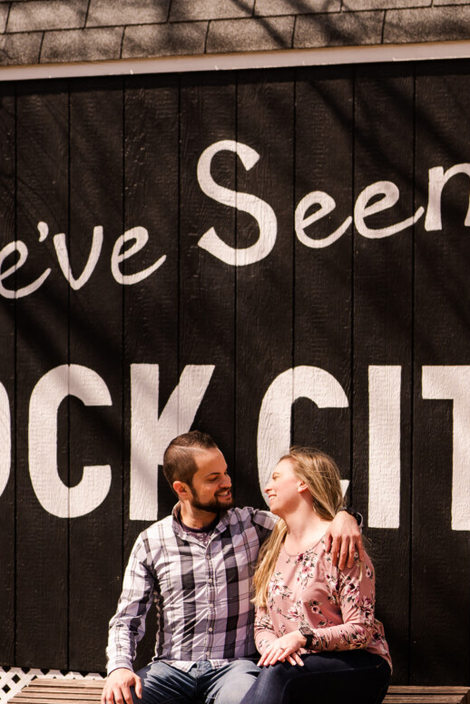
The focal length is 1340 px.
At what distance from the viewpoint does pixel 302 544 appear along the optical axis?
4647mm

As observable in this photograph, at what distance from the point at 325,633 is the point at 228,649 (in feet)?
1.54

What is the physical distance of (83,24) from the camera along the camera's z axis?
591cm

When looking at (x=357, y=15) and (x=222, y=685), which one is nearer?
(x=222, y=685)

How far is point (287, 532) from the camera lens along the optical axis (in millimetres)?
4757

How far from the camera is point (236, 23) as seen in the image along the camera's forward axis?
5.73m

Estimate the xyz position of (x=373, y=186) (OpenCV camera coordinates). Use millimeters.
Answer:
(566, -676, 5610)

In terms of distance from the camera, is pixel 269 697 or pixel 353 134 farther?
pixel 353 134

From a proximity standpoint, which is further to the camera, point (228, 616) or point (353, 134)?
point (353, 134)

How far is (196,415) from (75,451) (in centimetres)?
57

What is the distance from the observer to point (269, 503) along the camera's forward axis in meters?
4.80

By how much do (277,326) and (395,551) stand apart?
1.06 metres

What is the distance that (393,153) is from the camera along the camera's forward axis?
18.3ft

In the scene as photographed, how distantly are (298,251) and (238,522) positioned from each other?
4.34 feet

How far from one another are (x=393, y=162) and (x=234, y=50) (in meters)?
0.82

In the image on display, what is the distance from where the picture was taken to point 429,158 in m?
5.55

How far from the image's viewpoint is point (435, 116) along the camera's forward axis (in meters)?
5.55

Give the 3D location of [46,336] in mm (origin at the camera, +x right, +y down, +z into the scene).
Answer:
(-837, -71, 5954)

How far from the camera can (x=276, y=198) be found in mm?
5714

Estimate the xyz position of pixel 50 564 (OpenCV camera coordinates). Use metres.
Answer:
(-0.82, 0.94, 5.86)

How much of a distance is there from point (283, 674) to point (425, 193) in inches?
85.6
